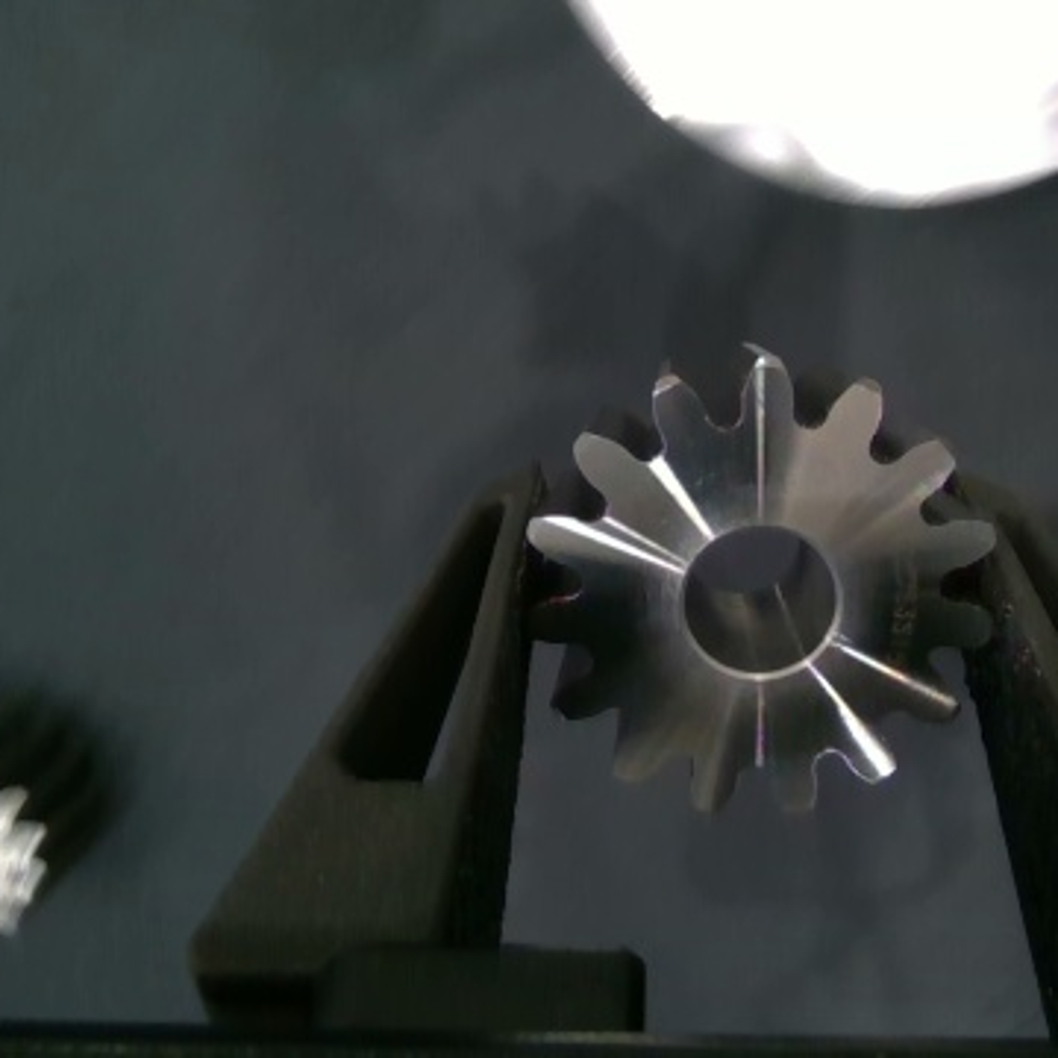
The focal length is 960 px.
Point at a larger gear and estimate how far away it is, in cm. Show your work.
Pixel: (756, 615)
Edge pixels: (557, 637), (989, 525)
Size in the image = √((989 - 557)² + (637 - 525)²) = 446 px
Physical size ≈ 4.7 cm
Distance = focal length · physical size / size in the image = 960 · 4.7 / 446 = 10.1 cm
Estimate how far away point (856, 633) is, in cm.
10.1
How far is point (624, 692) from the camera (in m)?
0.101
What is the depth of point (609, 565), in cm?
10.0
